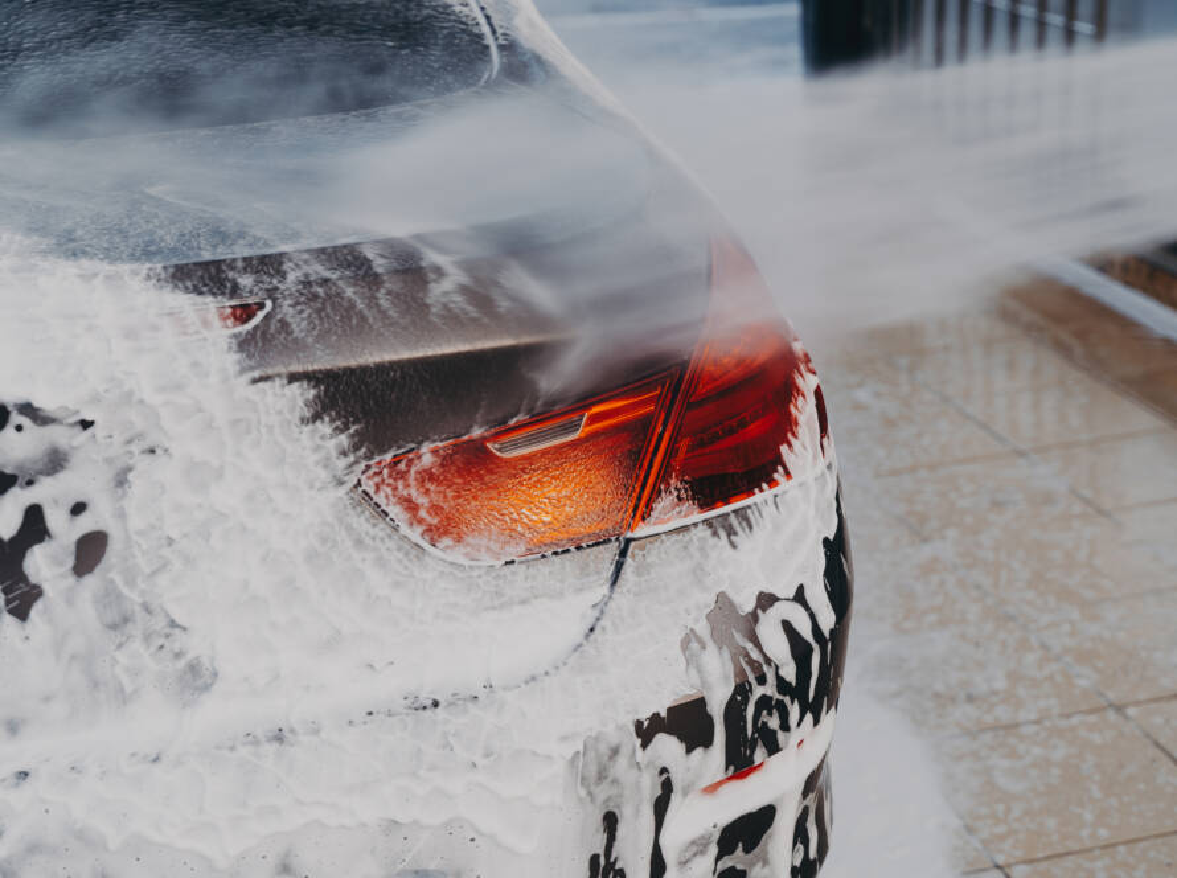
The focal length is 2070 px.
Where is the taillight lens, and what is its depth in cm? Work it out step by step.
Position in the image: (620, 446)
Opposite edges: (410, 533), (811, 366)
Size in the image = √((811 − 410)² + (533 − 366)²) = 434 px
Physical size ≈ 44.0 cm
Depth = focal length × physical size / size in the image = 2070 × 44.0 / 434 = 209.9 cm
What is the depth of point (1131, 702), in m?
3.114
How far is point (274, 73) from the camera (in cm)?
243.3
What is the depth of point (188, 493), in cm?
198.7
